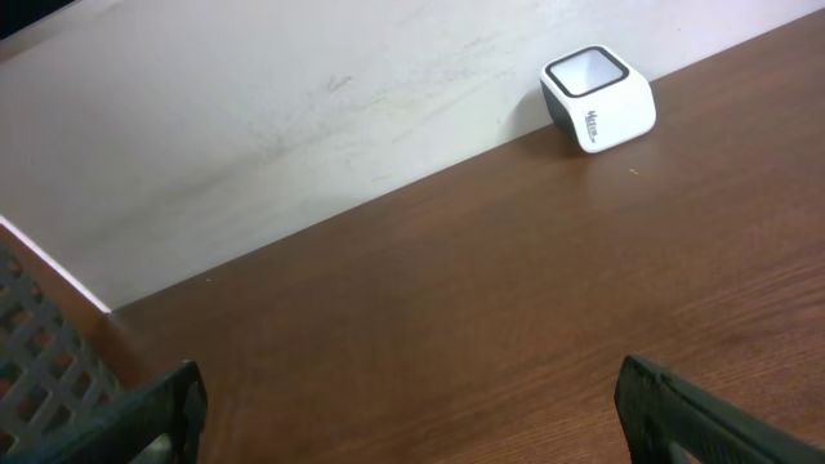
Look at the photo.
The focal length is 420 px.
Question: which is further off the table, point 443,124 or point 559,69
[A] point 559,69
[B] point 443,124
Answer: A

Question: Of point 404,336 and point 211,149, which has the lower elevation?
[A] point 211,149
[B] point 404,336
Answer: B

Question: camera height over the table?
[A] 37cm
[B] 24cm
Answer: B

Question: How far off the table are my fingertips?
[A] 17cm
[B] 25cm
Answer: A

